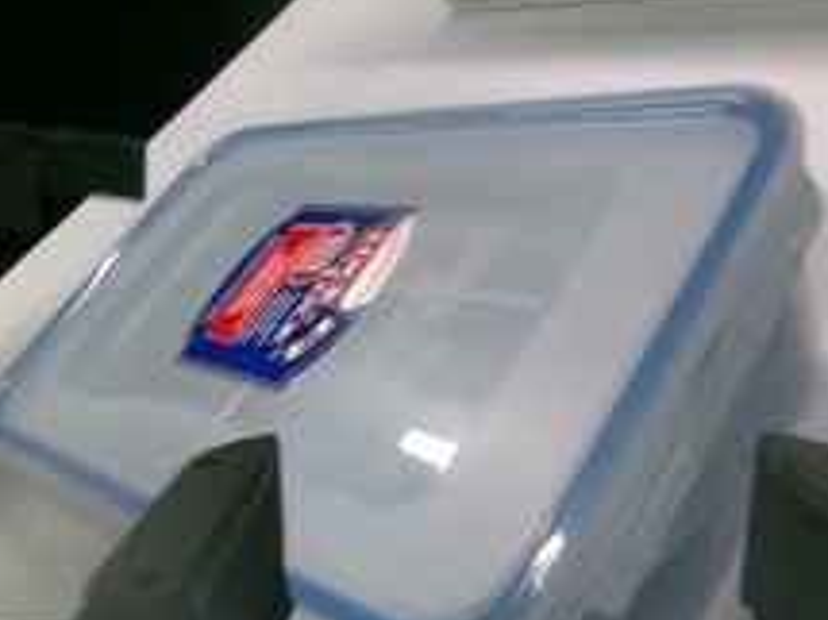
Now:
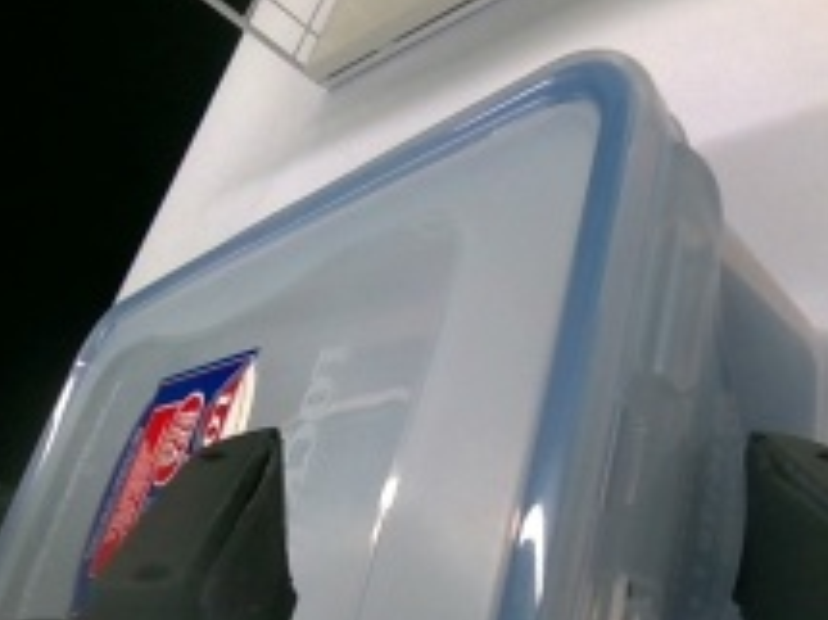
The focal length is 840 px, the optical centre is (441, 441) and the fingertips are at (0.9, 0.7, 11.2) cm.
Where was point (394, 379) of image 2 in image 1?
[529, 288]
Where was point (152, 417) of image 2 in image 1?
[290, 231]
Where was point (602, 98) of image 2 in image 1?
[766, 127]
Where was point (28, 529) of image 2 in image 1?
[123, 292]
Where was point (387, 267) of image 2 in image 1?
[546, 184]
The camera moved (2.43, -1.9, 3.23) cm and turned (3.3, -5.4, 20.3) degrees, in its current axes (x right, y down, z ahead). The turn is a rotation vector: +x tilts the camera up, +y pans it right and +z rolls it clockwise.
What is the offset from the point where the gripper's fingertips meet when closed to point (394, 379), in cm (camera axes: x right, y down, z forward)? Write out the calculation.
In image 1: (529, 288)
Lens distortion: small
Corrected for the turn = (529, 288) rotated by (-3.3, 5.4, -20.3) degrees = (557, 300)
Disparity in x = 557 - 394 = 163 px
Pixels from centre = 557 - 441 = 116 px
Depth = (focal length * move right - pixels from centre * move ahead) / disparity = (840 * 2.43 - 116 * 3.23) / 163 = (2041.2 - 374.68) / 163 = 1666.52 / 163 = 10.2 cm
Right of the camera = (x - centre x) * depth / focal length = (394 - 441) * 10.2 / 840 = -0.6 cm
Down from the camera = (y - centre y) * depth / focal length = (379 - 441) * 10.2 / 840 = -0.8 cm
From the fingertips = (right, down, depth) - fingertips = (-0.6, -0.8, 10.2) - (0.9, 0.7, 11.2) = (-1.5, -1.5, -1.0) cm
Is that point where the fingertips would close? maybe
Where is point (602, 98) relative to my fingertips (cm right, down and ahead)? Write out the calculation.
In image 1: (766, 127)
Lens distortion: small
Corrected for the turn = (766, 127) rotated by (-3.3, 5.4, -20.3) degrees = (725, 63)
Disparity in x = 725 - 602 = 123 px
Pixels from centre = 725 - 441 = 284 px
Depth = (focal length * move right - pixels from centre * move ahead) / disparity = (840 * 2.43 - 284 * 3.23) / 123 = (2041.2 - 917.32) / 123 = 1123.88 / 123 = 9.1 cm
Right of the camera = (x - centre x) * depth / focal length = (602 - 441) * 9.1 / 840 = 1.7 cm
Down from the camera = (y - centre y) * depth / focal length = (98 - 441) * 9.1 / 840 = -3.7 cm
From the fingertips = (right, down, depth) - fingertips = (1.7, -3.7, 9.1) - (0.9, 0.7, 11.2) = (0.8, -4.4, -2.1) cm
Is that point where the fingertips would close? no
